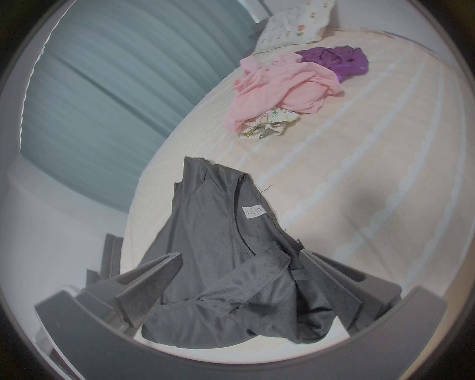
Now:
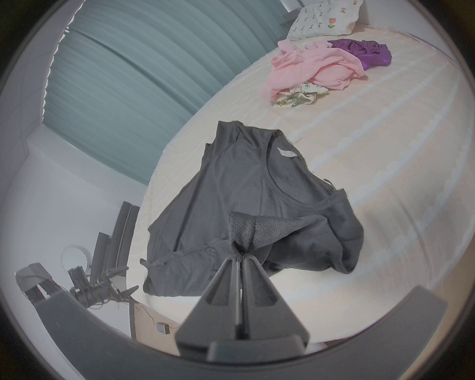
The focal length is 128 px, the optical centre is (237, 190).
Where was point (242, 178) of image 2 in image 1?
[212, 232]
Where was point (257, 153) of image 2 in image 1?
[224, 201]
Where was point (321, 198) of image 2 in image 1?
[294, 263]
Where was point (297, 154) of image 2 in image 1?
[266, 210]
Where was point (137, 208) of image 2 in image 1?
[121, 241]
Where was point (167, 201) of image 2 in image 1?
[146, 242]
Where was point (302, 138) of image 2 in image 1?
[272, 183]
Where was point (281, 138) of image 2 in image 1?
[249, 183]
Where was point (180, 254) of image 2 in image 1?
[167, 308]
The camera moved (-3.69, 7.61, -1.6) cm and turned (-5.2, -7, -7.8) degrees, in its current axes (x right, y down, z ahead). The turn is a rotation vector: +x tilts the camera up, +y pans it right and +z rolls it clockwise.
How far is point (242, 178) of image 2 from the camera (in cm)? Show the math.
Same point in image 1: (212, 232)
Lens distortion: small
Corrected for the turn = (212, 232) rotated by (5.2, 7, 7.8) degrees = (224, 216)
Shift in y = 216 − 178 = 38 px
Pixels from centre = 216 − 190 = 26 px
Depth = (focal length × move down − pixels from centre × move ahead) ÷ shift = (128 × 7.61 − 26 × (-1.6)) ÷ 38 = (974.08 − (-41.6)) ÷ 38 = 1015.68 ÷ 38 = 26.7 cm
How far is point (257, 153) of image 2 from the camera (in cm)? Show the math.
Same point in image 1: (224, 201)
Lens distortion: small
Corrected for the turn = (224, 201) rotated by (5.2, 7, 7.8) degrees = (239, 189)
Shift in y = 189 − 153 = 36 px
Pixels from centre = 189 − 190 = -1 px
Depth = (focal length × move down − pixels from centre × move ahead) ÷ shift = (128 × 7.61 − (-1) × (-1.6)) ÷ 36 = (974.08 − 1.6) ÷ 36 = 972.48 ÷ 36 = 27.0 cm
